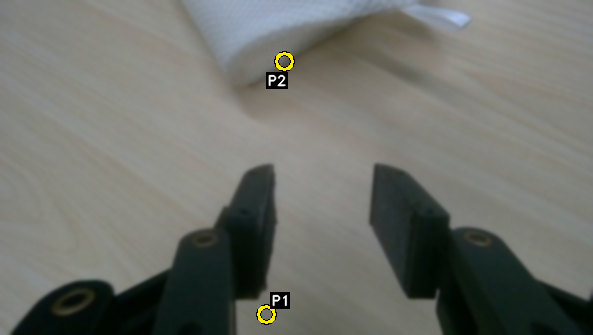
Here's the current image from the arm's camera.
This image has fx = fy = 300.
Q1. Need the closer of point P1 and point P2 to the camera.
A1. point P1

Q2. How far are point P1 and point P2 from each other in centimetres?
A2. 12.9

